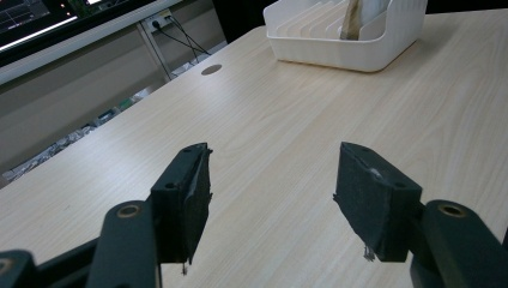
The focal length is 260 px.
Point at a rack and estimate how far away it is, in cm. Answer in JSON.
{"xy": [336, 42], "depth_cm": 36.9}
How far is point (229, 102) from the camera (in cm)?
43.2
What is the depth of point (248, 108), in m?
0.397
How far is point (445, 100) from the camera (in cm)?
28.5
